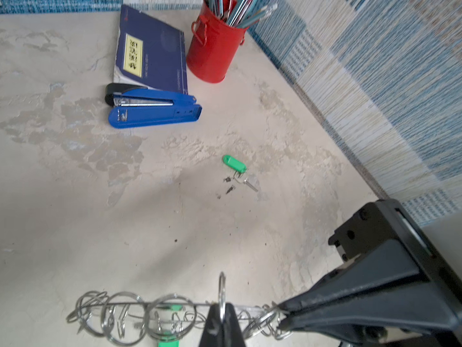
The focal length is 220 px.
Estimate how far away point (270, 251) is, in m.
0.368
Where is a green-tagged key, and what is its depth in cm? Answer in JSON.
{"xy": [231, 163], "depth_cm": 40.4}
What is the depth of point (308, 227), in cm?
42.5
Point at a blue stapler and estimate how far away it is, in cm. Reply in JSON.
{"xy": [143, 106], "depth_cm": 34.3}
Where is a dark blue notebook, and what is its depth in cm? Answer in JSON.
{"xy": [151, 43], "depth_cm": 42.9}
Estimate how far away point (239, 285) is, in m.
0.322
